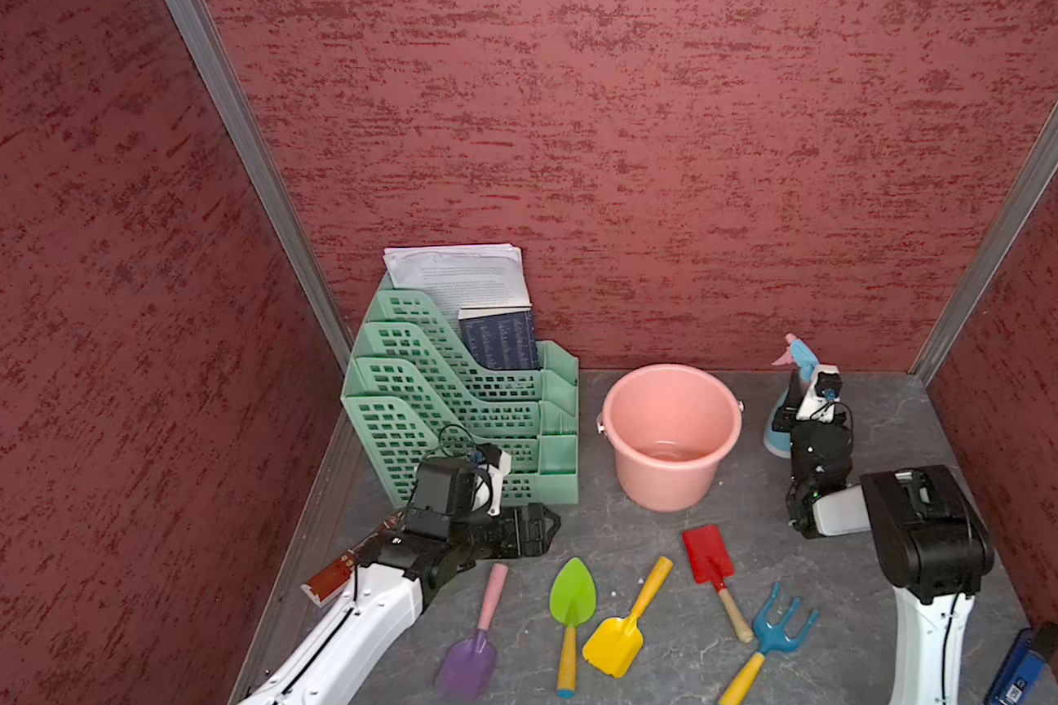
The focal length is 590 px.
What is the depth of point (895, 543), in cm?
60.5
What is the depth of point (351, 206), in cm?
97.9
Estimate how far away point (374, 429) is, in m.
0.866
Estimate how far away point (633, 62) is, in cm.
80.4
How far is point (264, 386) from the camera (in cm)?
95.2
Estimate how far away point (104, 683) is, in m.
0.655
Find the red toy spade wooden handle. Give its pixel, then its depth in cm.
(712, 562), 96.2 cm
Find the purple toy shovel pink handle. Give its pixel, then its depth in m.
(463, 668), 0.850 m
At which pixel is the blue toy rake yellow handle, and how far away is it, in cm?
(772, 640), 88.6 cm
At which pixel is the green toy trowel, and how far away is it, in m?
(573, 589), 0.927 m
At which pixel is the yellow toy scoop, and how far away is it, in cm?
(613, 646), 86.9 cm
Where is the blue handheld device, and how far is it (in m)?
(1020, 669), 0.827 m
